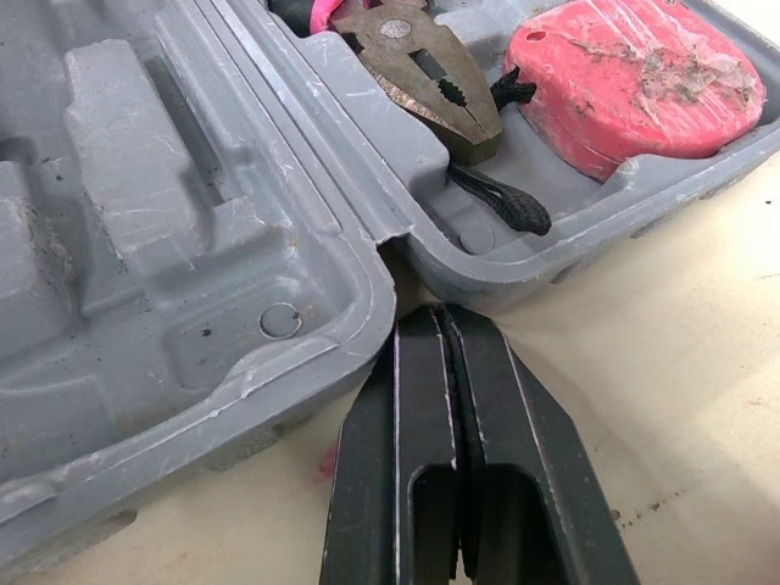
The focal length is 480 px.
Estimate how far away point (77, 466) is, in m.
0.062
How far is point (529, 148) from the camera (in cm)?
11.7
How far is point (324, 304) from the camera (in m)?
0.094
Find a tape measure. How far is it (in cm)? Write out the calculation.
Location: (633, 74)
Edges: (521, 106), (745, 54)
Span in the image = √((745 − 521)² + (106 − 54)²) = 230 px
True span ≈ 5.2 cm
Distance from the camera = focal length × true span / span in the image = 480 × 5.2 / 230 = 10.9 cm
